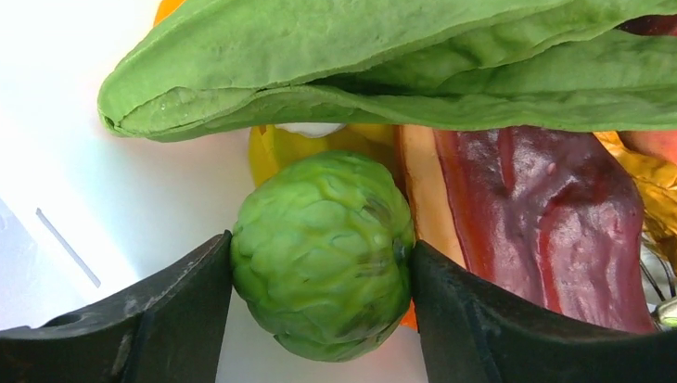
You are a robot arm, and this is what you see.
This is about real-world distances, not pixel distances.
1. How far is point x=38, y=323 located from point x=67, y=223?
distance from point x=38, y=323 to point x=67, y=223 is roughly 27.1 cm
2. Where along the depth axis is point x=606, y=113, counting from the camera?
Seen from the camera, point x=606, y=113 lies at a depth of 9.8 cm.
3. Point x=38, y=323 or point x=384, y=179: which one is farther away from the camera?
For point x=38, y=323 versus point x=384, y=179, the deeper object is point x=38, y=323.
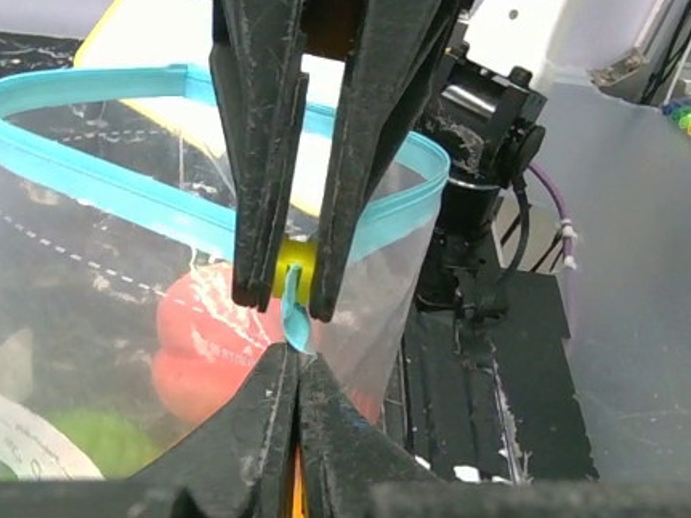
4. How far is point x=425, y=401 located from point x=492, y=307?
distance from point x=425, y=401 to point x=492, y=307 is roughly 9.8 cm
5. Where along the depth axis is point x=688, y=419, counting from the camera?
Seen from the camera, point x=688, y=419 lies at a depth of 48.4 cm.
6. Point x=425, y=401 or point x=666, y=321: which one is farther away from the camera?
For point x=425, y=401 versus point x=666, y=321, the deeper object is point x=666, y=321.
